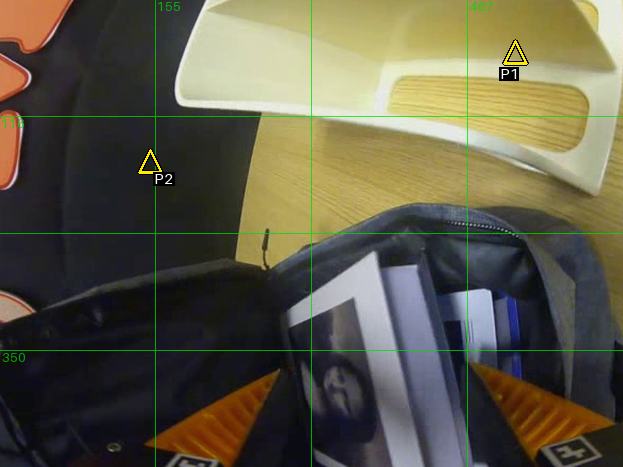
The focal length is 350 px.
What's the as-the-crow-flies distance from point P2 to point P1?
About 55.0 cm

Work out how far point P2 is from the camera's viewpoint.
About 53.3 cm

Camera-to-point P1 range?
About 16.9 cm

